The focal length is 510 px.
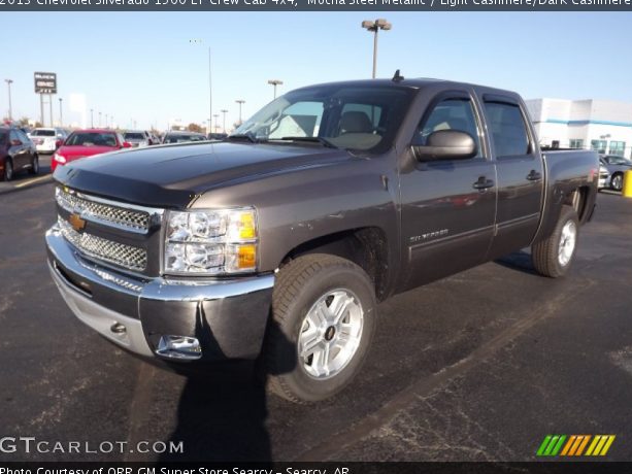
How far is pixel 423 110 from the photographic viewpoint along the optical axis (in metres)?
3.57

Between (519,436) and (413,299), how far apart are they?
2316 millimetres

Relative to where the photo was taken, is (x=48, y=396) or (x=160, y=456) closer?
(x=160, y=456)

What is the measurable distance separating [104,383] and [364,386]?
5.37 feet

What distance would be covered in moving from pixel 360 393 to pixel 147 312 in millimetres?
1433

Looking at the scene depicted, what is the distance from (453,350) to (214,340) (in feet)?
6.80

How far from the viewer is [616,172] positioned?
1863 cm

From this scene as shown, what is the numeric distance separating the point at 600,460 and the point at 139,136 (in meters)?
25.9

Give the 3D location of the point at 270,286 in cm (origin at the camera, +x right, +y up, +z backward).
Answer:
(-23, -25, -254)

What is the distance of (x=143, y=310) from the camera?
2.43 meters

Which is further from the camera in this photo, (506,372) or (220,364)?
(506,372)

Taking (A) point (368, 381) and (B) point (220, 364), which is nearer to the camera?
(B) point (220, 364)

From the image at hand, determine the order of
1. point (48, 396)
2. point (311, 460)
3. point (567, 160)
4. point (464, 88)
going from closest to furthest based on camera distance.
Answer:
point (311, 460), point (48, 396), point (464, 88), point (567, 160)

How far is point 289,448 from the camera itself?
102 inches

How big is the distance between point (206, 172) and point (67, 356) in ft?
6.30

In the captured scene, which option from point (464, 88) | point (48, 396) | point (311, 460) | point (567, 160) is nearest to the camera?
point (311, 460)

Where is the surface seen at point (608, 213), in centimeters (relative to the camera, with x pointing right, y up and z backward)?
(718, 57, -1247)

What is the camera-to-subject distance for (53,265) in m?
3.25

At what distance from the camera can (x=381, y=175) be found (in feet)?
10.3

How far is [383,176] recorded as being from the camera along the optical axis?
3.15 meters

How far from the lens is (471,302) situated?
4978mm

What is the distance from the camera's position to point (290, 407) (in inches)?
117

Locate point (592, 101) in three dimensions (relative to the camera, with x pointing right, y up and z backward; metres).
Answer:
(29.40, 14.43, -54.09)
